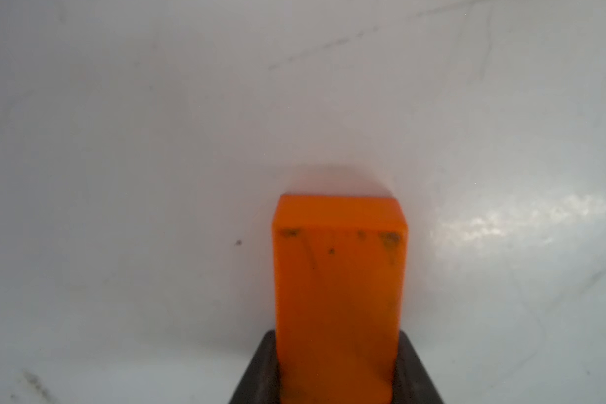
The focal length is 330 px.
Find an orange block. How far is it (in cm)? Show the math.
Position in the image: (337, 238)
Edges: (276, 331), (397, 331)
Size in the image = 397 - 276 = 121 px
Real size ≈ 2.7 cm
Depth = focal length * real size / size in the image = 330 * 2.7 / 121 = 7.4 cm
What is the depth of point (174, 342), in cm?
9.6
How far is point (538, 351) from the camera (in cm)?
9.4
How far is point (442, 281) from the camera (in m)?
0.09
